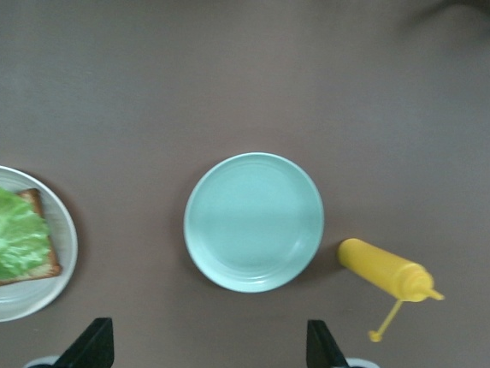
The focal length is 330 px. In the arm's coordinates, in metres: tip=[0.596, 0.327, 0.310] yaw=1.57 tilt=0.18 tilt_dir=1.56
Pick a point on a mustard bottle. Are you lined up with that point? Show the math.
Mustard bottle: at (383, 267)
Where the gripper would land: (187, 227)
Offset right in the image ≈ 0.242 m
Offset up in the image ≈ -0.050 m
Image right, in the arm's axes = (cos(yaw), sin(yaw)) = (cos(1.57), sin(1.57)) = (0.001, 1.000)
Image up, in the arm's axes = (-sin(yaw), cos(yaw)) = (-1.000, 0.001)
Move = offset right × image right + offset up × image up = 0.242 × (0.001, 1.000) + (-0.050) × (-1.000, 0.001) = (0.050, 0.242) m
New position = tip + move = (0.596, 0.327) + (0.050, 0.242) = (0.646, 0.569) m
Length of the move = √(0.050² + 0.242²) = 0.247 m
Lined up (within 0.02 m)? 0.247 ≥ 0.02, so no
